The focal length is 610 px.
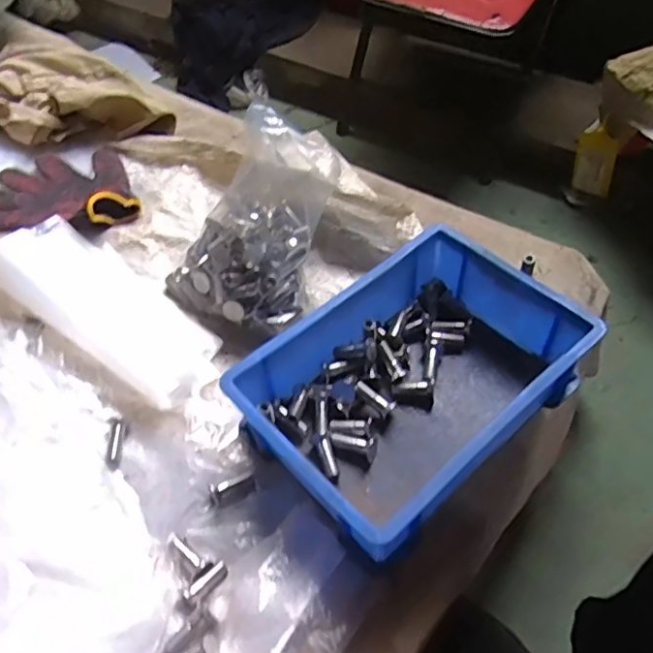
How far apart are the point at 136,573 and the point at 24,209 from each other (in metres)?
0.42

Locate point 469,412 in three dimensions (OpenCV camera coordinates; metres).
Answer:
(0.116, 0.069, 0.492)

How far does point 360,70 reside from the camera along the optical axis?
1.12 metres

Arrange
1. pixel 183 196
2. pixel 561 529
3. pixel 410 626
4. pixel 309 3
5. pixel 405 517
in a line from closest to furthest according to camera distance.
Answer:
pixel 405 517 → pixel 410 626 → pixel 183 196 → pixel 561 529 → pixel 309 3

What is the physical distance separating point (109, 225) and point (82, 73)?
243 millimetres

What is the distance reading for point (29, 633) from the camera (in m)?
0.40

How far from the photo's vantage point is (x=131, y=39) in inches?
54.05

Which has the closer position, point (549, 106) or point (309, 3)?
point (549, 106)

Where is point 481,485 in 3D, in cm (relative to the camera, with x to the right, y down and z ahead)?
(12.1, 12.4, 47.4)

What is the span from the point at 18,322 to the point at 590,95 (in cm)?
95.7

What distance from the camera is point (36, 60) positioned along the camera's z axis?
0.73 meters

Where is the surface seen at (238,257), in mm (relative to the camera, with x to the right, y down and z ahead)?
(-77, -60, 534)

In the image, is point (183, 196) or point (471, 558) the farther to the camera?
point (183, 196)

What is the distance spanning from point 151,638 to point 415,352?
0.30 meters

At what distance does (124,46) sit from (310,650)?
1.36 meters

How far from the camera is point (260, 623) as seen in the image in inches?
15.53

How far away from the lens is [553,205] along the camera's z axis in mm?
1062

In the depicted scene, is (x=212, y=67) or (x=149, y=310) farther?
(x=212, y=67)

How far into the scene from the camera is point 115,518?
457 mm

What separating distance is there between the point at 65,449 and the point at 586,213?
36.71 inches

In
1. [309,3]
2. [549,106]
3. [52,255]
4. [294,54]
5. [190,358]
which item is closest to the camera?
[190,358]

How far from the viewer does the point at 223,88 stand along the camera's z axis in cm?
125.6

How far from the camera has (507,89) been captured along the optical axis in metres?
1.02
